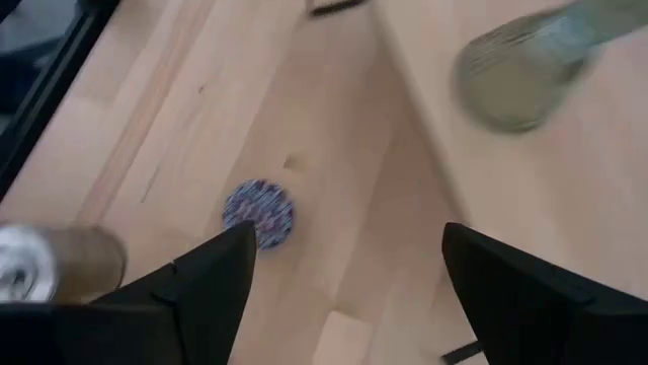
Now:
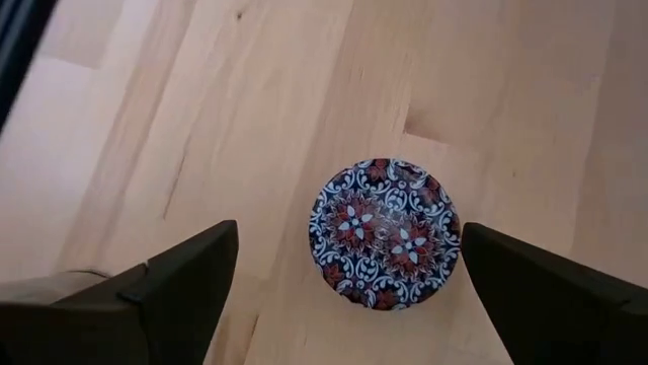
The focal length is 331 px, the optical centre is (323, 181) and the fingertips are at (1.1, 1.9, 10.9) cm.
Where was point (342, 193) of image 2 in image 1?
[241, 194]
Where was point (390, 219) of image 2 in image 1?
[262, 208]
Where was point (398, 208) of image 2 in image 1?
[266, 203]
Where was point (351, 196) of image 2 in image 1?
[245, 196]
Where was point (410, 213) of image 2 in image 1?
[271, 206]
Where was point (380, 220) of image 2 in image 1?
[257, 208]
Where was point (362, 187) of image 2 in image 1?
[251, 192]
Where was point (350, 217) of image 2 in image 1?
[243, 206]
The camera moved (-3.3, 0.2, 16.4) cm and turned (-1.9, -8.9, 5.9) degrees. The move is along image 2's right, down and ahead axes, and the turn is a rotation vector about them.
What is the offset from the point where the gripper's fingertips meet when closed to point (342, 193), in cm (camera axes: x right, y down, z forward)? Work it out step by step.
In image 1: (241, 194)
Lens distortion: small
Corrected for the turn = (241, 194) rotated by (1.9, 8.9, -5.9) degrees = (295, 188)
Parallax in x = 295 - 342 = -47 px
Pixels from centre = 295 - 323 = -28 px
Depth = (focal length · move right - pixels from centre · move ahead) / parallax = (331 · (-3.3) - (-28) · 16.4) / (-47) = (-1092.3 - (-459.2)) / (-47) = -633.1 / (-47) = 13.5 cm
Right of the camera = (x - centre x) · depth / focal length = (342 - 323) · 13.5 / 331 = 0.8 cm
Down from the camera = (y - centre y) · depth / focal length = (193 - 181) · 13.5 / 331 = 0.5 cm
From the fingertips = (right, down, depth) - fingertips = (0.8, 0.5, 13.5) - (1.1, 1.9, 10.9) = (-0.3, -1.4, 2.6) cm
Between the fingers? no
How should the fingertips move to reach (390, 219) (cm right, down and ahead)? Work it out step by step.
In image 1: (262, 208)
Lens distortion: small
Corrected for the turn = (262, 208) rotated by (1.9, 8.9, -5.9) degrees = (317, 200)
Parallax in x = 317 - 390 = -73 px
Pixels from centre = 317 - 323 = -6 px
Depth = (focal length · move right - pixels from centre · move ahead) / parallax = (331 · (-3.3) - (-6) · 16.4) / (-73) = (-1092.3 - (-98.4)) / (-73) = -993.9 / (-73) = 13.6 cm
Right of the camera = (x - centre x) · depth / focal length = (390 - 323) · 13.6 / 331 = 2.8 cm
Down from the camera = (y - centre y) · depth / focal length = (219 - 181) · 13.6 / 331 = 1.6 cm
From the fingertips = (right, down, depth) - fingertips = (2.8, 1.6, 13.6) - (1.1, 1.9, 10.9) = (1.7, -0.3, 2.7) cm
Between the fingers? no
